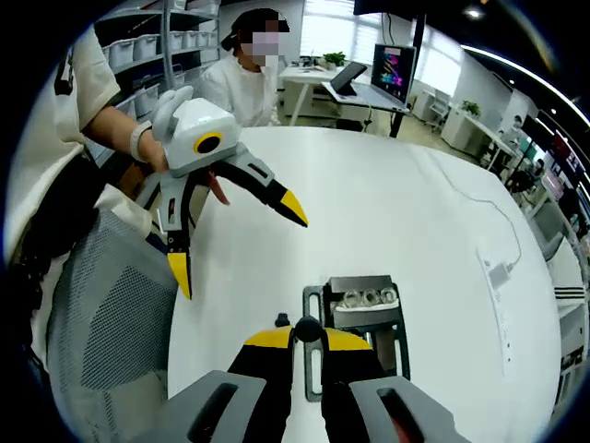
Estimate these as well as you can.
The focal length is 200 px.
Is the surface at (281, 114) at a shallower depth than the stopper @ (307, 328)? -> Nope
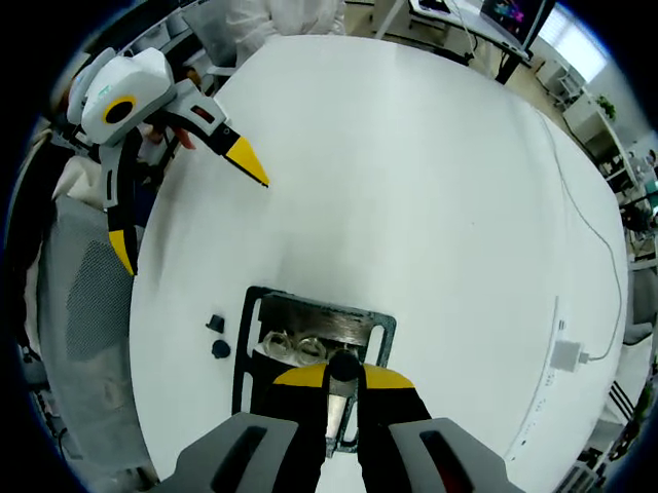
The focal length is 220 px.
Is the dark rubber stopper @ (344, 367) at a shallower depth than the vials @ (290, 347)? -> Yep
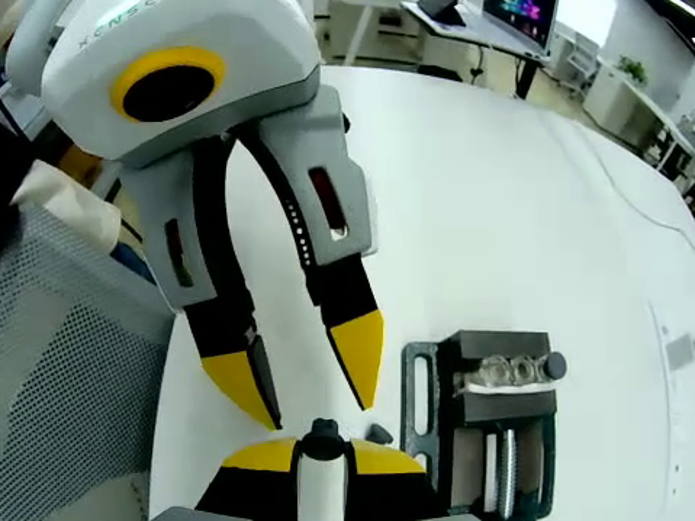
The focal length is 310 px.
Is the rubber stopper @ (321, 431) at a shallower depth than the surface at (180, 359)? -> Yep
